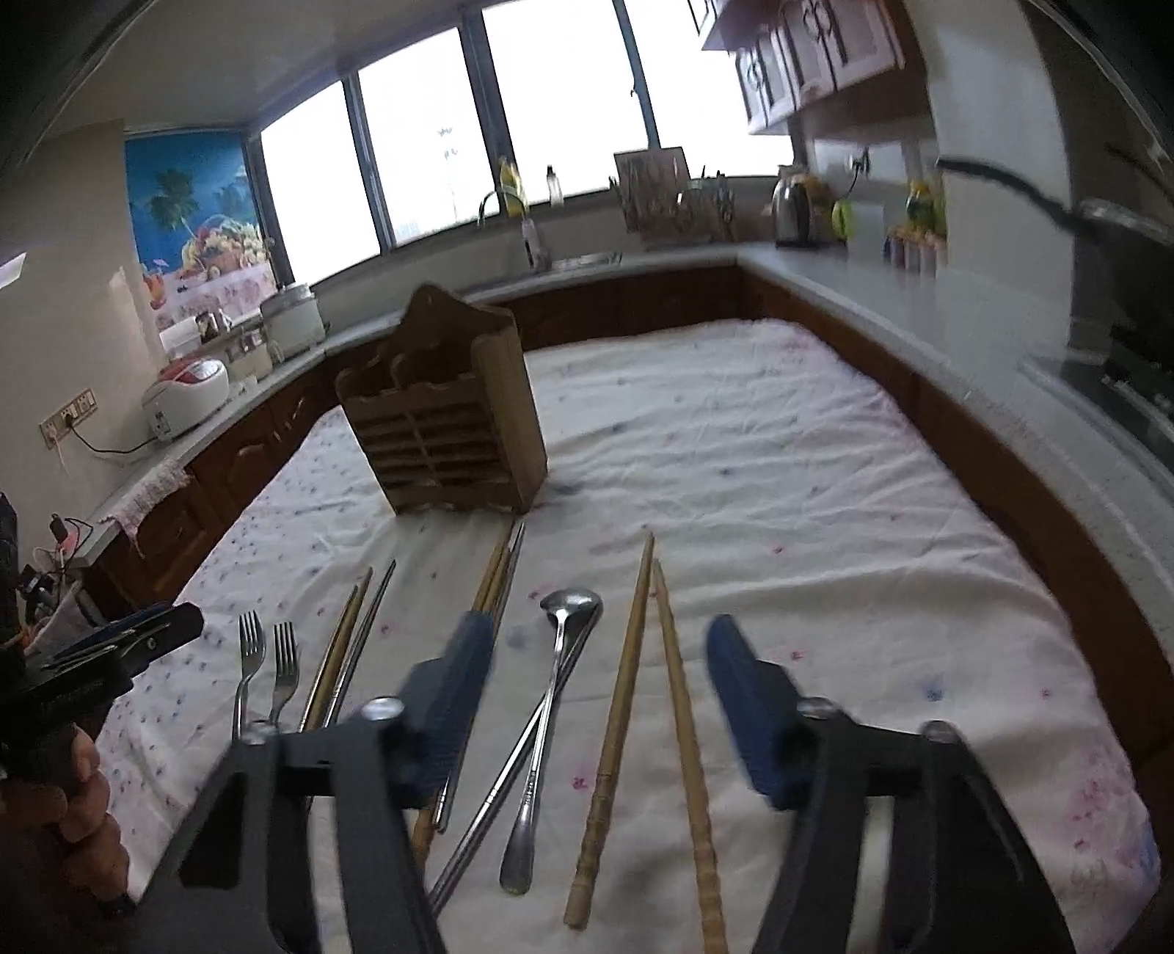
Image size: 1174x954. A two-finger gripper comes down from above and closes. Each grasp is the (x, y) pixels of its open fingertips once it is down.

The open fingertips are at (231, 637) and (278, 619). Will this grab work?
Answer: Yes

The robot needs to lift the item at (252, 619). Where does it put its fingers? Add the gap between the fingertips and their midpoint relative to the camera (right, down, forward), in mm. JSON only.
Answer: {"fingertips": [[236, 637], [271, 624]], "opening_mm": 46, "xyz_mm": [-283, 105, 284]}

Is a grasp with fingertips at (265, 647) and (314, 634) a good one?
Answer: Yes

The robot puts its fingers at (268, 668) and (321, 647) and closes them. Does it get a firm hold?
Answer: No

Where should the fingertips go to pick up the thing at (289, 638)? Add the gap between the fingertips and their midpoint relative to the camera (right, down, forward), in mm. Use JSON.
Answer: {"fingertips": [[269, 649], [307, 637]], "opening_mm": 40, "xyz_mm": [-228, 105, 267]}

